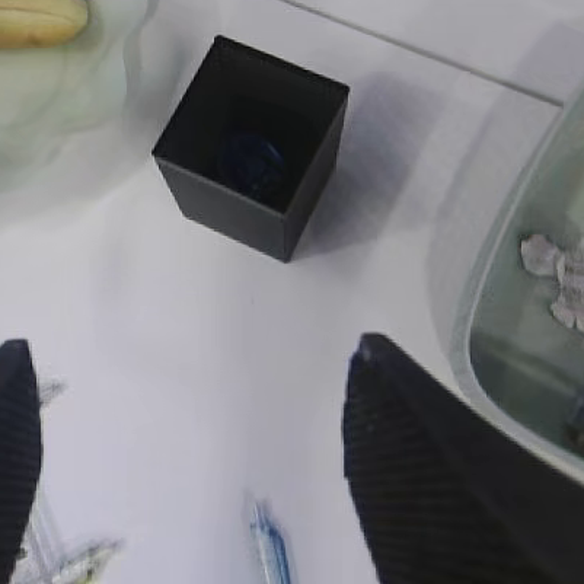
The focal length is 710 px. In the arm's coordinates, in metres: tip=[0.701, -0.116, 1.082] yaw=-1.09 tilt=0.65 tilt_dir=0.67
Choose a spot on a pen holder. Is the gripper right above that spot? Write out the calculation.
Pen holder: pixel (246, 147)
Spot straight below the gripper: (251, 357)
Error right in the image ≈ 0.001 m
Error up in the image ≈ 0.123 m
Image right, in the arm's axes = (cos(yaw), sin(yaw)) = (cos(-1.09), sin(-1.09)) = (0.462, -0.887)
Image up, in the arm's axes = (-sin(yaw), cos(yaw)) = (0.887, 0.462)
Move = error right * image right + error up * image up = 0.001 * (0.462, -0.887) + 0.123 * (0.887, 0.462) = (0.110, 0.056) m
Target = tip + move = (0.701, -0.116) + (0.110, 0.056) = (0.811, -0.060) m
Length of the move = sqrt(0.110^2 + 0.056^2) = 0.123 m
Lined up (within 0.02 m)? 0.123 >= 0.02, so no
